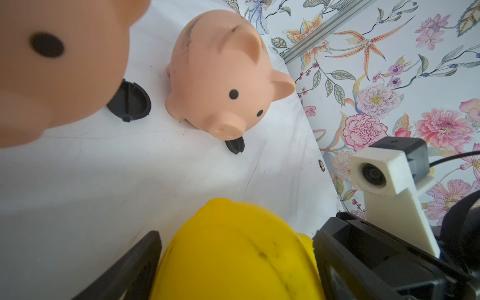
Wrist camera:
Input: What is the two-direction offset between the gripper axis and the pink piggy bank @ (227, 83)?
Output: Roughly 0.8cm left and 7.0cm up.
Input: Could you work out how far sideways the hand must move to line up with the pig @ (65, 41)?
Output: Looks like 5.5cm left.
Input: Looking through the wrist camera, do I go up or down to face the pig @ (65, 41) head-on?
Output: The gripper should go up.
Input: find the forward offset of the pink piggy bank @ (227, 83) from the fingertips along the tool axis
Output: The pink piggy bank @ (227, 83): 7.3cm.
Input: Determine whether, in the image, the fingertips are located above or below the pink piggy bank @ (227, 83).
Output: The fingertips appear below the pink piggy bank @ (227, 83) in the image.
